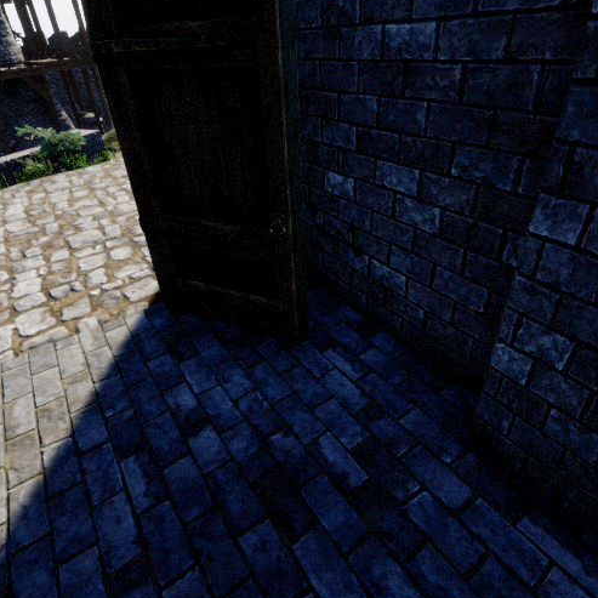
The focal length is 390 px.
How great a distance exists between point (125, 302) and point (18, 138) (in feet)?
78.2

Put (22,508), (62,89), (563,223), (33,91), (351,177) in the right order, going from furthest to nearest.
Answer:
(62,89)
(33,91)
(351,177)
(22,508)
(563,223)

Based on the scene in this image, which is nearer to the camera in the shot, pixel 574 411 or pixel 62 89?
pixel 574 411

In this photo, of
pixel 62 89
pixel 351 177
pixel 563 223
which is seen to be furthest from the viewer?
pixel 62 89

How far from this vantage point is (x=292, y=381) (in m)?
2.77

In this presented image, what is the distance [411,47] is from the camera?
201 cm

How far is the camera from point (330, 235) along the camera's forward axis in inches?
129

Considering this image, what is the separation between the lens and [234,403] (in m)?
2.64

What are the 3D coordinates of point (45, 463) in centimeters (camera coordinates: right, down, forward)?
(-150, 97, 233)

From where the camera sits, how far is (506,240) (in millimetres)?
2022

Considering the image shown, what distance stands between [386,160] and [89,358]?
8.73ft

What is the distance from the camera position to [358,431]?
243 cm

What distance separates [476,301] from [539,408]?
2.17 feet

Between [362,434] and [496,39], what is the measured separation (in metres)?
2.16

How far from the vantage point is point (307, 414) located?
8.35 ft

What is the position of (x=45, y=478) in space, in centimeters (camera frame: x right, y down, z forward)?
(-145, 102, 225)

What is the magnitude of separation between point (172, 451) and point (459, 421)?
1.74m

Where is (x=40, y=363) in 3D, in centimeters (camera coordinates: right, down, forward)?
(-203, 49, 302)

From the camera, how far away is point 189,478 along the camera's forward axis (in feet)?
7.30

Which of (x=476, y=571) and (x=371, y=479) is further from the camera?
(x=371, y=479)

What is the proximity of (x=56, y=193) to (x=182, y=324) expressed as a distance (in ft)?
16.2

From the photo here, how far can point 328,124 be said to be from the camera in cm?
277

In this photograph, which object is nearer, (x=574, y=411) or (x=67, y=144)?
(x=574, y=411)
